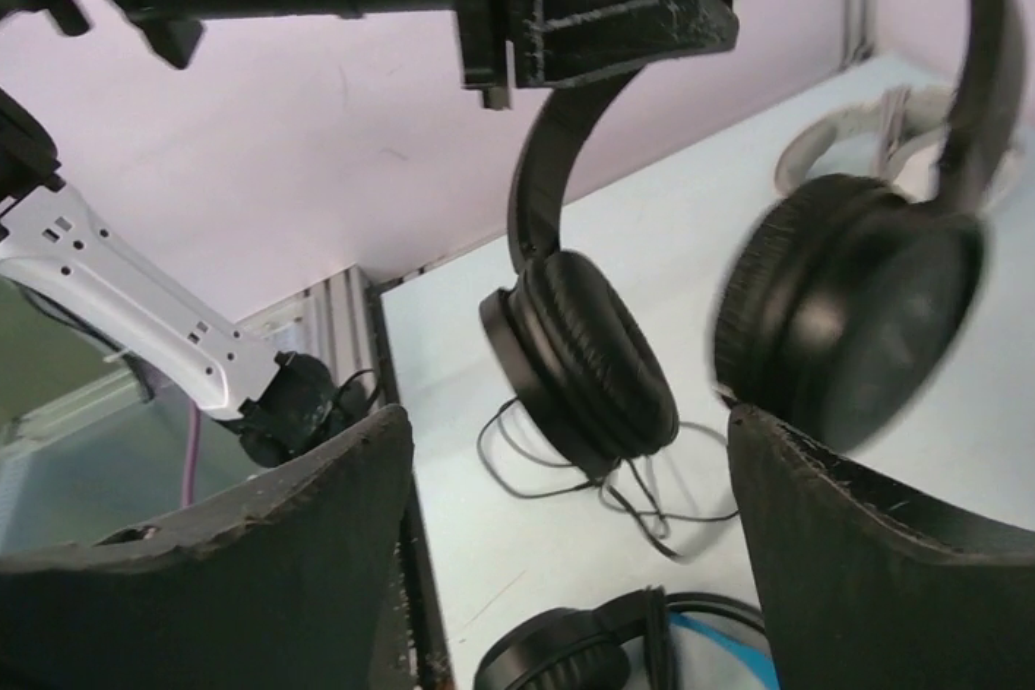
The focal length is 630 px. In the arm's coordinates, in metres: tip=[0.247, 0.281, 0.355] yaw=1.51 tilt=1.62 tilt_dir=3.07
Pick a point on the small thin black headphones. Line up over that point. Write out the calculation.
Small thin black headphones: pixel (559, 654)
Where the gripper would land: below the image
Error right in the image ≈ -0.081 m
Error up in the image ≈ 0.019 m
Image right, in the arm's axes = (cos(yaw), sin(yaw)) = (cos(1.51), sin(1.51)) = (0.061, 0.998)
Image up, in the arm's axes = (-sin(yaw), cos(yaw)) = (-0.998, 0.061)
Move = error right × image right + error up × image up = -0.081 × (0.061, 0.998) + 0.019 × (-0.998, 0.061) = (-0.024, -0.080) m
Goal = tip + move = (0.247, 0.281) + (-0.024, -0.080) = (0.223, 0.201) m
Distance to move = √((-0.024)² + (-0.080)²) = 0.084 m
Lined up before the move (within 0.02 m)? 0.084 ≥ 0.02, so no
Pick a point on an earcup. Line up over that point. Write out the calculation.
Earcup: pixel (598, 339)
Where the gripper would land: below the image
Error right in the image ≈ 0.006 m
Error up in the image ≈ 0.032 m
Image right, in the arm's axes = (cos(yaw), sin(yaw)) = (cos(1.51), sin(1.51)) = (0.061, 0.998)
Image up, in the arm's axes = (-sin(yaw), cos(yaw)) = (-0.998, 0.061)
Move = error right × image right + error up × image up = 0.006 × (0.061, 0.998) + 0.032 × (-0.998, 0.061) = (-0.032, 0.008) m
Goal = tip + move = (0.247, 0.281) + (-0.032, 0.008) = (0.215, 0.289) m
Distance to move = √((-0.032)² + 0.008²) = 0.033 m
Lined up before the move (within 0.02 m)? 0.033 ≥ 0.02, so no
